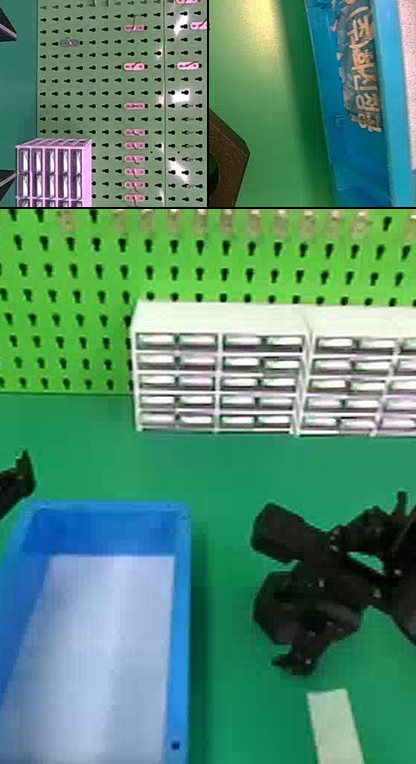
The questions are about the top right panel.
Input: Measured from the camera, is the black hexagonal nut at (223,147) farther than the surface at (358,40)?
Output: no
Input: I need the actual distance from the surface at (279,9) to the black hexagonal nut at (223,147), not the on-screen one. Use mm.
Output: They're about 149 millimeters apart.
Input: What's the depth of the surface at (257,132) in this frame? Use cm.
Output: Looks like 20.0 centimeters.
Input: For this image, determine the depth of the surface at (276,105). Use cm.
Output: 20.7 centimeters from the camera.
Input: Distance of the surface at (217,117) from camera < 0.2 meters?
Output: yes
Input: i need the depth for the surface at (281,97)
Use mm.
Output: Somewhere near 209 millimeters.
